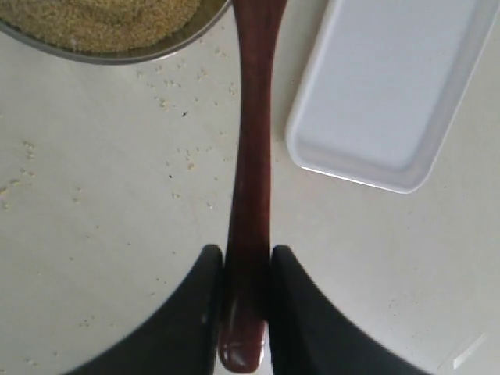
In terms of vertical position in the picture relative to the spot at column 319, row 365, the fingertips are further up.
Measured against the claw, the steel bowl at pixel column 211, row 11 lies left.
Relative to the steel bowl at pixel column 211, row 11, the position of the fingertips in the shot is lower.
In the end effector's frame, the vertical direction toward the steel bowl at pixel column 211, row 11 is up.
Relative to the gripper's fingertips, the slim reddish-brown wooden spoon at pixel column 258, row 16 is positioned 0.003 meters to the right, 0.075 meters up and 0.012 meters forward.
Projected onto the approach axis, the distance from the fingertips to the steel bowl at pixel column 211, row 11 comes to 0.092 meters.
